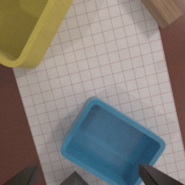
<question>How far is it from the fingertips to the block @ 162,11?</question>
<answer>It's 22.7cm.</answer>
